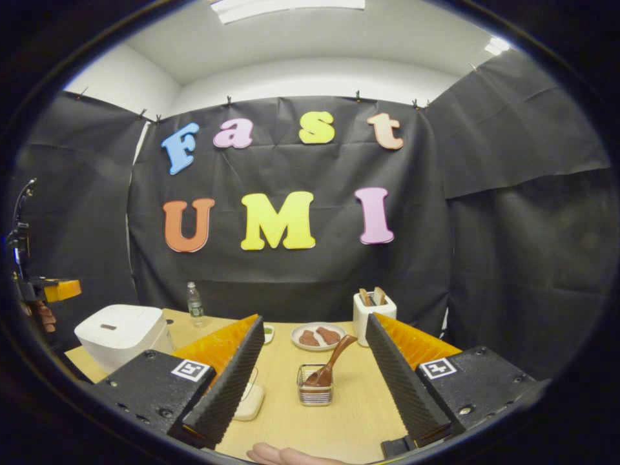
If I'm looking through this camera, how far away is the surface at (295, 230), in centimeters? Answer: 102.2 centimeters
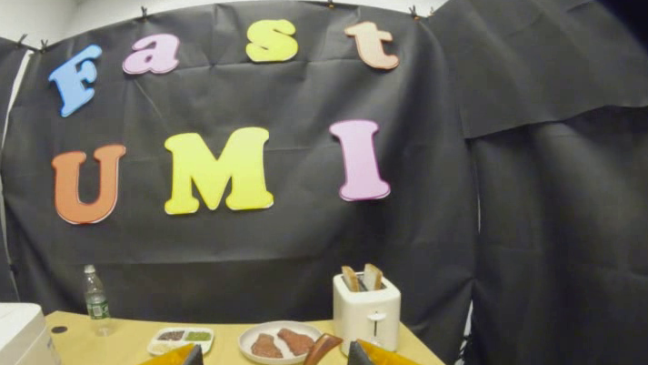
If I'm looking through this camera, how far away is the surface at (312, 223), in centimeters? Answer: 92.3 centimeters
